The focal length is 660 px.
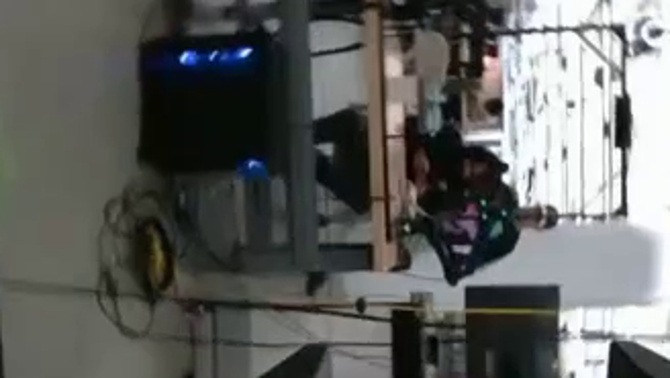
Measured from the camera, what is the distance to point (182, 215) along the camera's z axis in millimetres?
2751

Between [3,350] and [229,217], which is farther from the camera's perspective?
[229,217]

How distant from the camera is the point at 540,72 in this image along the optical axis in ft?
11.325

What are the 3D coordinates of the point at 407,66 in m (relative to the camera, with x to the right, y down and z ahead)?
(0.307, -0.499, 2.773)

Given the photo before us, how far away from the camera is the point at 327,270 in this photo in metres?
2.673

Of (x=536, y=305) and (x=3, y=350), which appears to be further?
(x=536, y=305)

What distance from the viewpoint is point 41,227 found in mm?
1947

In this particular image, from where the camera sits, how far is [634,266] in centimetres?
361.9

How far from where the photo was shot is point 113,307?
2.265 metres

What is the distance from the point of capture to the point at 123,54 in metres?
2.487

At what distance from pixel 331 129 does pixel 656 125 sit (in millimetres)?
1919

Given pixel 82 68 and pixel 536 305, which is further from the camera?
pixel 536 305

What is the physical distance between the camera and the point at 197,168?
2.536 metres

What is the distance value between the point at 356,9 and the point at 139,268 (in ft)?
5.134

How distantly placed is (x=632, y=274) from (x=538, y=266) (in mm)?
547

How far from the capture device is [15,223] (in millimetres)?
1846

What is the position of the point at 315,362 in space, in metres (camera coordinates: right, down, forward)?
(-0.003, 0.025, 0.093)

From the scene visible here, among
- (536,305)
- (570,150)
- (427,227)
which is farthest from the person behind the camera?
(570,150)

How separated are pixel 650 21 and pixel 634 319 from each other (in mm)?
1734

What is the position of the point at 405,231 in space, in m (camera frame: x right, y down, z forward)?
(0.303, 0.185, 2.775)

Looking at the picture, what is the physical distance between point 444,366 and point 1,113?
174.7 cm

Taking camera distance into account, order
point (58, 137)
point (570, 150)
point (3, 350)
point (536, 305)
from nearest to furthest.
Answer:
point (3, 350) < point (58, 137) < point (536, 305) < point (570, 150)

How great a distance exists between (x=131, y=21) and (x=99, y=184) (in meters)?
0.667
